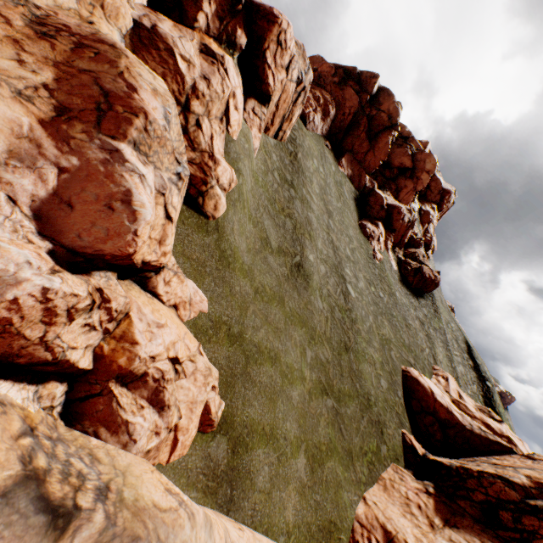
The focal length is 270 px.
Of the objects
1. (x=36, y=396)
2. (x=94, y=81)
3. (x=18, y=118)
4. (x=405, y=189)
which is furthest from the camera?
(x=405, y=189)

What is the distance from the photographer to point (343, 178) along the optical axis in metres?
36.6

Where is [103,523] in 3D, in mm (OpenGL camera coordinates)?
(-2874, -4314, -4656)

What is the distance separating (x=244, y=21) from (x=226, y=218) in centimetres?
1186

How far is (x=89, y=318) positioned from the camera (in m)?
6.34

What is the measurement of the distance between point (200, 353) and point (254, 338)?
11.5 ft

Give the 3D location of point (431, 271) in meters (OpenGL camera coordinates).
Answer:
(25.00, 0.07, -42.44)

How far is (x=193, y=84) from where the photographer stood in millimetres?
11617

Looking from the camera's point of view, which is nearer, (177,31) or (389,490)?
(177,31)

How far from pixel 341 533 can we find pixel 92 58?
71.2ft

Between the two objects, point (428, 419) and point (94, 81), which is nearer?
point (94, 81)

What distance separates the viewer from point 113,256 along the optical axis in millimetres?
6113

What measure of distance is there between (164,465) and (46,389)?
450 cm

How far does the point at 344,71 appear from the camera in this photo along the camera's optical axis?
36.9 meters

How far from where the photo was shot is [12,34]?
6121mm

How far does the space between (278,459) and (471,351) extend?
2497 inches

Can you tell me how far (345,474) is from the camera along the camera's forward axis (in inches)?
632

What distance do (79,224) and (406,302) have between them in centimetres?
3904

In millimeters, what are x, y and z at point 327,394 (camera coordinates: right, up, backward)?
(3715, -8128, -17875)

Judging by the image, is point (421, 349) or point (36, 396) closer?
point (36, 396)

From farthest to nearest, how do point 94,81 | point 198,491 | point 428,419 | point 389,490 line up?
point 428,419
point 389,490
point 198,491
point 94,81

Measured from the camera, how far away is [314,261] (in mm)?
21062

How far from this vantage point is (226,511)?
9828mm
